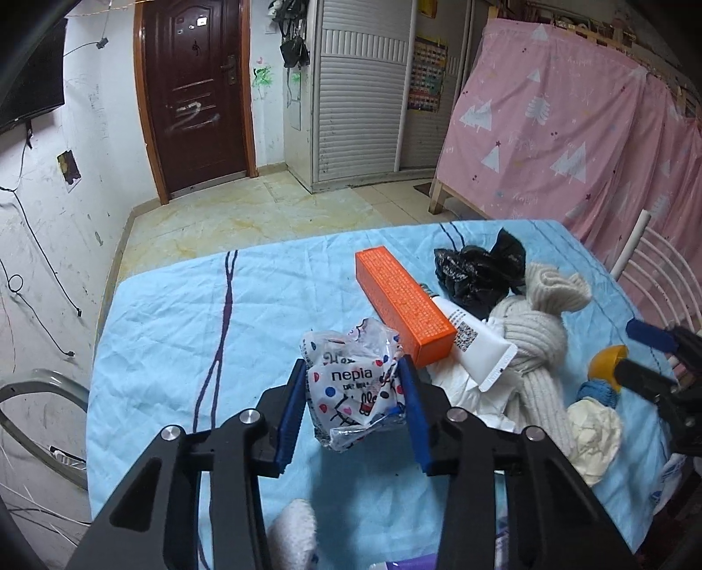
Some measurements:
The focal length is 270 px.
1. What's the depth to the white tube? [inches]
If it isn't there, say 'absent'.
approx. 5 inches
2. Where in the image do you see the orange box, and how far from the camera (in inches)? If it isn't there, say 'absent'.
(404, 303), 6 inches
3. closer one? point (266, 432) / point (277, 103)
point (266, 432)
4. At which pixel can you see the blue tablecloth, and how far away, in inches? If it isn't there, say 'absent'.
(184, 351), 6 inches
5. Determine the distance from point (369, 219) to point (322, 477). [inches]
approx. 67 inches
